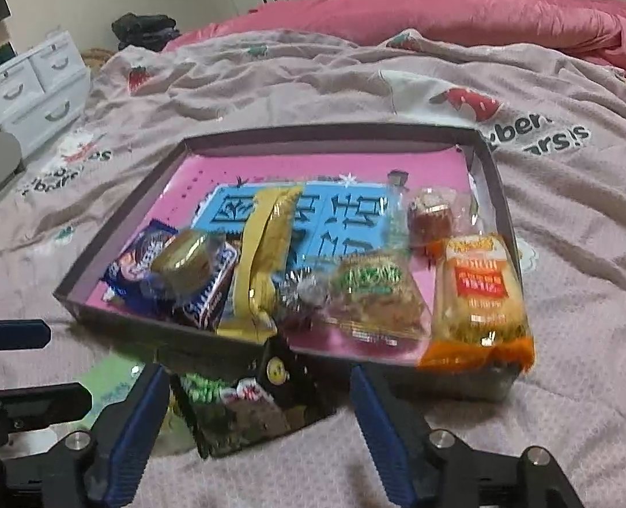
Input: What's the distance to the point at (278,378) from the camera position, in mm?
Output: 148mm.
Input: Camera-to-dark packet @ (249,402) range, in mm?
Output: Looks like 142mm.
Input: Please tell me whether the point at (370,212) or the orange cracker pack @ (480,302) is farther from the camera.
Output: The point at (370,212) sits farther back.
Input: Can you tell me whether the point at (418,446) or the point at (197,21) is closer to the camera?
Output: The point at (418,446) is closest.
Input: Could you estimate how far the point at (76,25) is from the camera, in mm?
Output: Approximately 1370mm.
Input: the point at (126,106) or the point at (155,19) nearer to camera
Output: That would be the point at (126,106).
